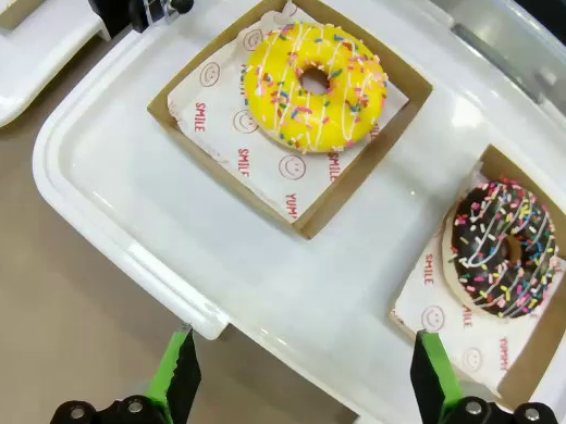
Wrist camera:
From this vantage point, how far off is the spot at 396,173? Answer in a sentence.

In camera coordinates, the spot at 396,173 has a depth of 23.9 centimeters.

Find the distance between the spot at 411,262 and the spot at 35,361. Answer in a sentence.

The spot at 411,262 and the spot at 35,361 sit about 24.0 centimeters from each other.

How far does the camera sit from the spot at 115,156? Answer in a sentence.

The range from the camera to the spot at 115,156 is 23.2 centimeters.

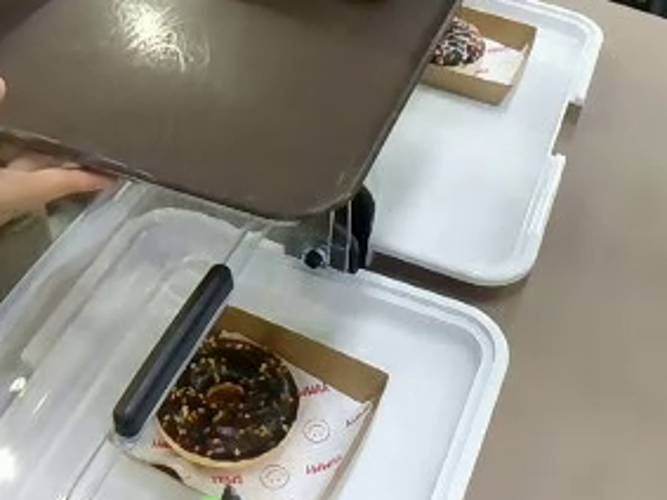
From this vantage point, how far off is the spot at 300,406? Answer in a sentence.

In camera coordinates, the spot at 300,406 has a depth of 52.5 centimeters.

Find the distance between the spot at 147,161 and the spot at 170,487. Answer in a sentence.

The spot at 147,161 and the spot at 170,487 sit about 19.0 centimeters from each other.

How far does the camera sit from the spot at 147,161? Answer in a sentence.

The range from the camera to the spot at 147,161 is 42.6 centimeters.

